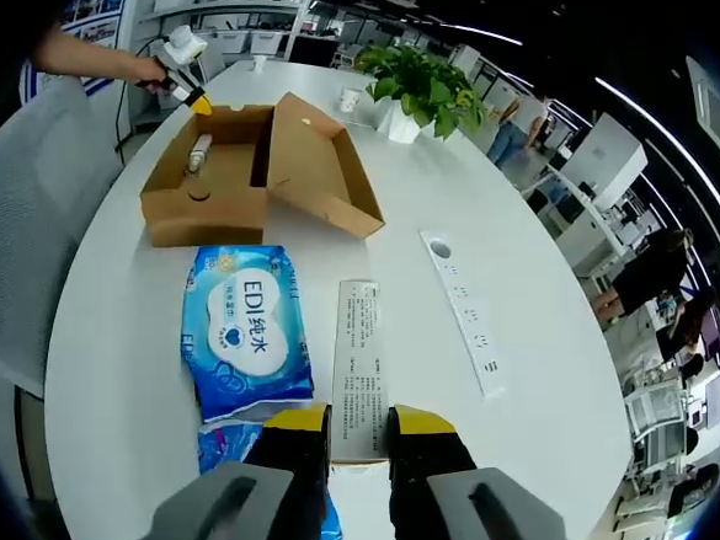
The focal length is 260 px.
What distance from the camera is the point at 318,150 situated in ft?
1.437

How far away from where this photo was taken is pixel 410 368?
0.927 ft

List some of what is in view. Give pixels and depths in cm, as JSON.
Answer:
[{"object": "open shoe box", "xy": [246, 170], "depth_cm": 40.0}, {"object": "wipes pack", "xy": [246, 342], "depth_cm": 20.8}, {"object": "bottle", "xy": [200, 153], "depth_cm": 35.6}]

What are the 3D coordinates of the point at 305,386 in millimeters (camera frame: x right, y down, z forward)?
(-45, 97, 197)

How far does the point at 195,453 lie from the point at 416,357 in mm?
265

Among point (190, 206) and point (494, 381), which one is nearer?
point (190, 206)

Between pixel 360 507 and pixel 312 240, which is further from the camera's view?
pixel 312 240

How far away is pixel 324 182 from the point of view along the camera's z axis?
1.272ft

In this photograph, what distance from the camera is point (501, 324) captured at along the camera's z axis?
379 mm

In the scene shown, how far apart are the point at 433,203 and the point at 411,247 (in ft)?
0.578

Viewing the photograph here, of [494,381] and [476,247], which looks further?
[476,247]

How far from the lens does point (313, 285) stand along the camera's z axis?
1.015 ft

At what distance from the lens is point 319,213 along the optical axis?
11.80 inches

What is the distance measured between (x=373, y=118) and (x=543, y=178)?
11.372ft

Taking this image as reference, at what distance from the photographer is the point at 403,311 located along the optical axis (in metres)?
0.329

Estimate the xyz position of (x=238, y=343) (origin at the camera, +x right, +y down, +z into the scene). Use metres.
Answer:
(-0.107, 0.064, 0.205)

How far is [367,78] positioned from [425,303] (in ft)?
5.539

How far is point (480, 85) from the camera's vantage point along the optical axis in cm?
458.9
